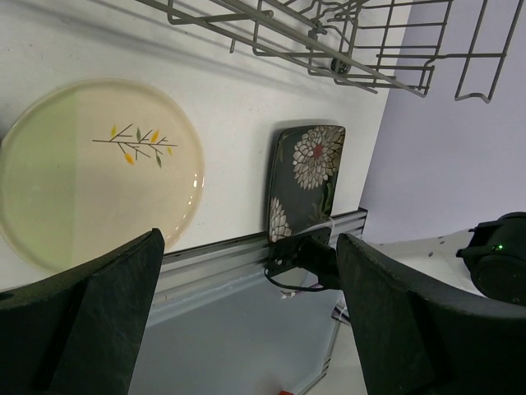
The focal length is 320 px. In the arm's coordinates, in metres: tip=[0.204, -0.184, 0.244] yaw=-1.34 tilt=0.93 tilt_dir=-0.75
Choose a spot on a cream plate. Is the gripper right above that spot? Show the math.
Cream plate: pixel (99, 164)
Spot straight below the gripper: (71, 147)
Error right in the image ≈ 0.023 m
Error up in the image ≈ -0.022 m
Image right, in the arm's axes = (cos(yaw), sin(yaw)) = (cos(-1.34), sin(-1.34)) = (0.229, -0.973)
Image up, in the arm's axes = (-sin(yaw), cos(yaw)) = (0.973, 0.229)
Move = error right · image right + error up · image up = 0.023 · (0.229, -0.973) + (-0.022) · (0.973, 0.229) = (-0.016, -0.027) m
Target = tip + move = (0.204, -0.184) + (-0.016, -0.027) = (0.188, -0.211) m
Length of the move = √((-0.016)² + (-0.027)²) = 0.031 m
Lined up (within 0.02 m)? 0.031 ≥ 0.02, so no
